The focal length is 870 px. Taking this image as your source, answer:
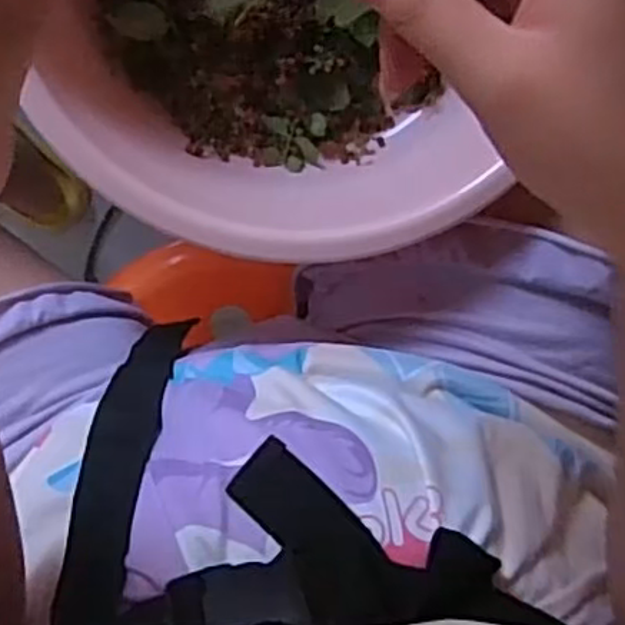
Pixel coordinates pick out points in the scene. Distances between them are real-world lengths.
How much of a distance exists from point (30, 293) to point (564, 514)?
306 mm

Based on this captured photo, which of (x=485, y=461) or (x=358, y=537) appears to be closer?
(x=358, y=537)

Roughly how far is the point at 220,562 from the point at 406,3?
0.234 metres

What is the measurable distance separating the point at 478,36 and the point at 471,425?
0.252m

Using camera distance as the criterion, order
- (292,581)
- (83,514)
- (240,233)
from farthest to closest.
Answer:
1. (240,233)
2. (83,514)
3. (292,581)

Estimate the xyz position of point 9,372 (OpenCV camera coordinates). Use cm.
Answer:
(-17.3, 3.4, 49.2)

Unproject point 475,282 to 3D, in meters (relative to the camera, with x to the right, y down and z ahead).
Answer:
(0.088, -0.018, 0.486)

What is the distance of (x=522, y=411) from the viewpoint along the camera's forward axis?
1.577 ft

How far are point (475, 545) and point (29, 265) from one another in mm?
314

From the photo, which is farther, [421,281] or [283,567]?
[421,281]

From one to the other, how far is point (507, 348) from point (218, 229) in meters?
0.170

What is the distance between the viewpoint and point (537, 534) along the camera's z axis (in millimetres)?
417

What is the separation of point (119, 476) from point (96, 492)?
12 millimetres

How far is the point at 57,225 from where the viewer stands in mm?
954

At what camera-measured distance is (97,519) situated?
15.27 inches

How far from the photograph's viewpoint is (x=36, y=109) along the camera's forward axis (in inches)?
16.48

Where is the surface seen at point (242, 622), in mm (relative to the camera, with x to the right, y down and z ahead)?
(-27, 112, 341)

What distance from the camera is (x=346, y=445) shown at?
0.402 m

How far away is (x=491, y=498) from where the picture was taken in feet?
1.358

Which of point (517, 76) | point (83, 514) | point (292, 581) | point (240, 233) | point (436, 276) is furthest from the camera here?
point (436, 276)

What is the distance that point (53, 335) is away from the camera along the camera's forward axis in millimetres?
504

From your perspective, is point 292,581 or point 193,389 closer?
point 292,581

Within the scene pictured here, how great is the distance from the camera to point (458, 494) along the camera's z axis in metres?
0.400
